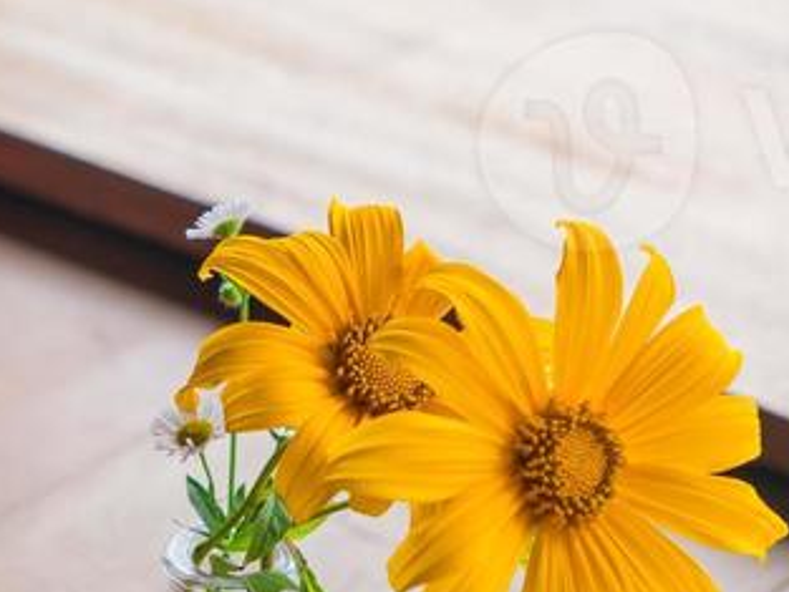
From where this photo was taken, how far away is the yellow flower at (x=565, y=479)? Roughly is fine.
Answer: About 85 centimeters from the camera.
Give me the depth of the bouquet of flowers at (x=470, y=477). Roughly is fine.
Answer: I'd say 84 centimeters.
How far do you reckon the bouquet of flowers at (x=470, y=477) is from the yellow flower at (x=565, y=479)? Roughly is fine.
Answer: Around 2 centimeters.
